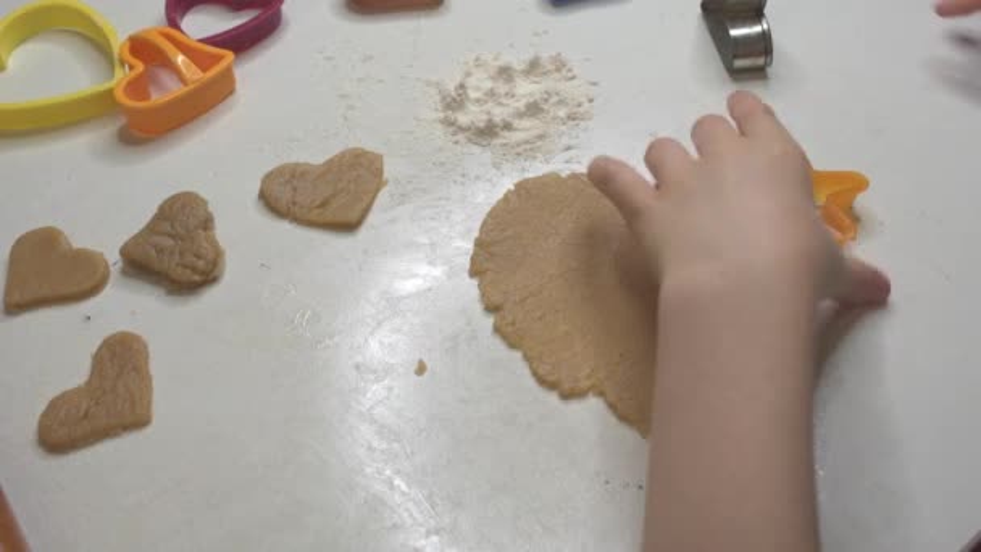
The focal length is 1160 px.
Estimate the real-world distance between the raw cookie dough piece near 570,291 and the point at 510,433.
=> about 7.3 centimetres
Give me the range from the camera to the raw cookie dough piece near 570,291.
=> about 53.0 centimetres
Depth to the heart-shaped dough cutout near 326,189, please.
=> about 56.5 centimetres
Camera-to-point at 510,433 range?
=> about 50.0 centimetres
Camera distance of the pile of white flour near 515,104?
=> about 59.9 centimetres
